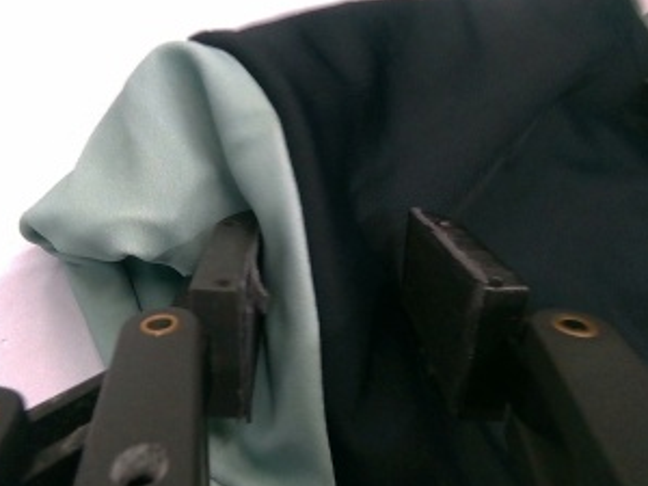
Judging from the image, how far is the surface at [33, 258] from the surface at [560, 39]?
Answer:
8.3 inches
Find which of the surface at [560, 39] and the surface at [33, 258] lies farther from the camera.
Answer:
The surface at [560, 39]
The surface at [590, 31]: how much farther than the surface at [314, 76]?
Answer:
2.8 inches
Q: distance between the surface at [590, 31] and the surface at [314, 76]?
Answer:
5.5 inches
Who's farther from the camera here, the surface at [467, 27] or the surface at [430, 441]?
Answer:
The surface at [467, 27]
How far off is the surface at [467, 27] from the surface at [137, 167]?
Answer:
5.8 inches
